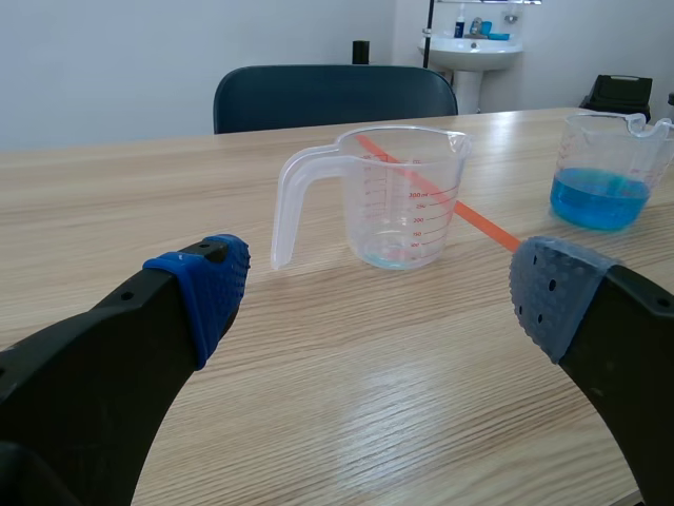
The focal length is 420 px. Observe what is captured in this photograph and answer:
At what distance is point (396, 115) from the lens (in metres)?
0.749

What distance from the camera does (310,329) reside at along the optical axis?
0.255 metres

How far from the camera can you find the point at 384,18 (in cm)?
209.6

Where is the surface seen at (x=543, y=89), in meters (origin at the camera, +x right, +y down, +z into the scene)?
(1.173, -0.988, 2.367)

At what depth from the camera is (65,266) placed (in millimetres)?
305

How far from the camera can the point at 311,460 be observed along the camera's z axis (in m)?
0.183

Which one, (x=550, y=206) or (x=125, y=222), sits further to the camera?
(x=550, y=206)

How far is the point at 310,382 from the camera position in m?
0.220

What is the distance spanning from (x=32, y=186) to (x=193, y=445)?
15.36 inches

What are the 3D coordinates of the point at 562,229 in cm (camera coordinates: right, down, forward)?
(20.4, -2.9, 37.7)

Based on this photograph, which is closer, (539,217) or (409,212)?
(409,212)

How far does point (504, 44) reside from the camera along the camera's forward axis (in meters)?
2.219

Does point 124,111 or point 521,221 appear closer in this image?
point 521,221

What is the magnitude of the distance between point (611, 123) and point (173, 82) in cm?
178.5

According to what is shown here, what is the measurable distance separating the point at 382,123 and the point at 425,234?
0.454 meters

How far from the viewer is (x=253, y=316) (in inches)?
10.39

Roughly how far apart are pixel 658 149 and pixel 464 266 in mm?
187
